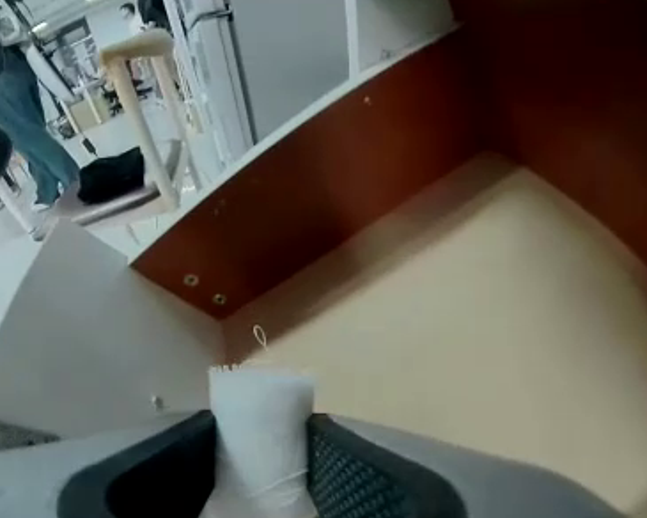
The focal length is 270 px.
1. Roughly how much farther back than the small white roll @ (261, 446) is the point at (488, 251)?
Approximately 8.0 cm.
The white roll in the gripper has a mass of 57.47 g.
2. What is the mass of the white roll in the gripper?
57.47 g
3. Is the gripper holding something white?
Yes, it is.
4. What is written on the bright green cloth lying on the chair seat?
The cloth on the chair seat is black, not bright green, and no writing can be seen on it.
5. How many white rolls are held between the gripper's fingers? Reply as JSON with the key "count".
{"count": 1}
